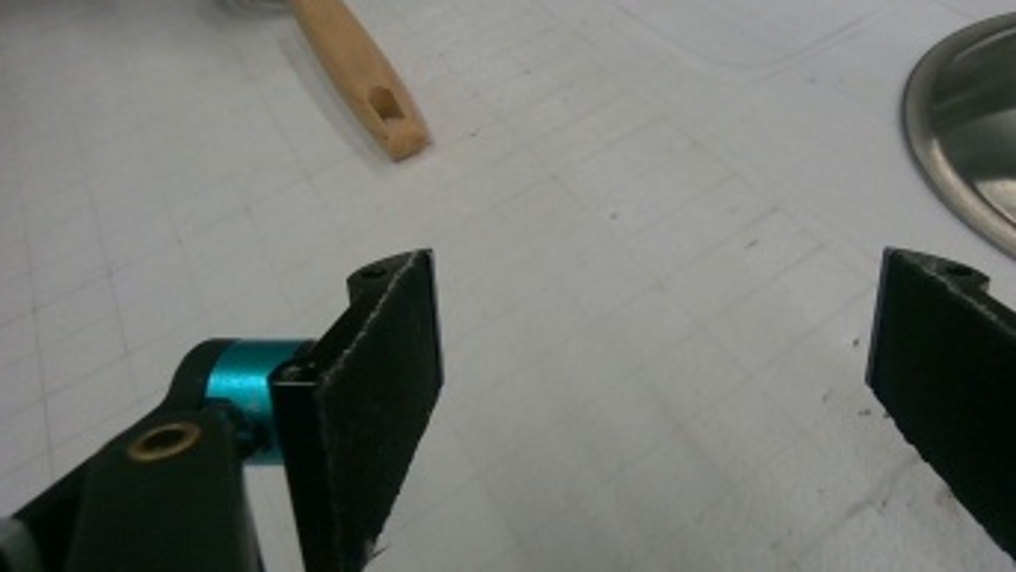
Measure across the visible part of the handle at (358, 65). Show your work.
Real size ~ 2.1 cm
Edge pixels: (336, 82), (379, 51)
Size in the image = sqrt((379 - 336)**2 + (82 - 51)**2) = 53 px
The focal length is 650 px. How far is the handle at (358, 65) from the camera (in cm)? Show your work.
Depth = focal length * real size / size in the image = 650 * 2.1 / 53 = 25.8 cm
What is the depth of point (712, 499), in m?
0.151
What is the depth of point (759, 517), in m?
0.148
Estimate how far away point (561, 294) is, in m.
0.192
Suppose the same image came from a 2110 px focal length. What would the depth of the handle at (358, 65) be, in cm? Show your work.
Depth = focal length * real size / size in the image = 2110 * 2.1 / 53 = 83.6 cm
